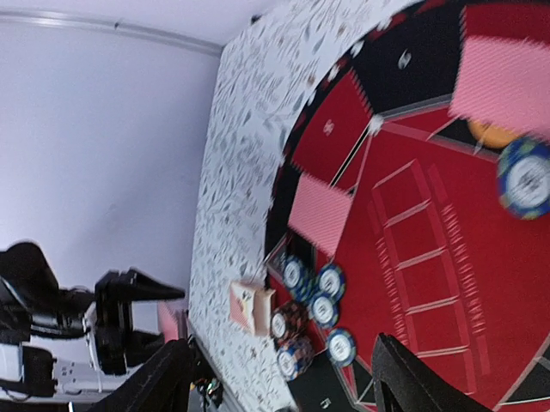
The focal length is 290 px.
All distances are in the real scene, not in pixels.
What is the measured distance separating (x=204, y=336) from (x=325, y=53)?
604mm

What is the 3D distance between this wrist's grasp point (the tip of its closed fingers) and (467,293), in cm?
14.8

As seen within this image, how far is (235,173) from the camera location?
508 millimetres

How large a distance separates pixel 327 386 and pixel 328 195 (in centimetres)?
20.6

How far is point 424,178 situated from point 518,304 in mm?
116

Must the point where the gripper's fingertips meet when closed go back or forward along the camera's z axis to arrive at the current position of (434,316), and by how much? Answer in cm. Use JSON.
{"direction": "forward", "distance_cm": 9.1}

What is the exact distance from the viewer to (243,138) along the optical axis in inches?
19.25

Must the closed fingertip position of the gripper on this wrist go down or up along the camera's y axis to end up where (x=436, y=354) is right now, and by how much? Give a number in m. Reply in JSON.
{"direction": "down", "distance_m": 0.060}

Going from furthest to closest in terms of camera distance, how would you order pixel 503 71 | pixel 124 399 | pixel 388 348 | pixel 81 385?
pixel 81 385, pixel 503 71, pixel 388 348, pixel 124 399

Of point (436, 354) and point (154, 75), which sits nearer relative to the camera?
point (436, 354)

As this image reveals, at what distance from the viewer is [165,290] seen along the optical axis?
1.018ft

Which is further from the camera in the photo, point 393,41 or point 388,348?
point 393,41

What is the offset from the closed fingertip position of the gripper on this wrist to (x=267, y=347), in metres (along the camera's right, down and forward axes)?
(-0.014, 0.149, 0.285)

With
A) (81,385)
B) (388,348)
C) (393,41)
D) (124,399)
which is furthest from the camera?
(81,385)

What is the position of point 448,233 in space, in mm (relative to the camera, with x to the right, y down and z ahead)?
(122, 21, 184)

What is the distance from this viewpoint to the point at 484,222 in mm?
161

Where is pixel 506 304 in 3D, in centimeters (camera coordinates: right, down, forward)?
(14.7, 6.4, 13.9)

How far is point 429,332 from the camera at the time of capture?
0.19 m

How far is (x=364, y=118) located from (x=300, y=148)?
0.334 feet

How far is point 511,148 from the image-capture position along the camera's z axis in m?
0.13

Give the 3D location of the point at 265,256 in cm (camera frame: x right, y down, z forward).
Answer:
(-1.4, 7.1, 39.3)

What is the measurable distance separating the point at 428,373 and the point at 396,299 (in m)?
0.17

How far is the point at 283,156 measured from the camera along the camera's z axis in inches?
14.78

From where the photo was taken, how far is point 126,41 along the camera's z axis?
0.57m

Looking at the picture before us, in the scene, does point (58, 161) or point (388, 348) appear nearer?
point (388, 348)

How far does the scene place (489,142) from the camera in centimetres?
15.8

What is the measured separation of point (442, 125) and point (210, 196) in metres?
0.49
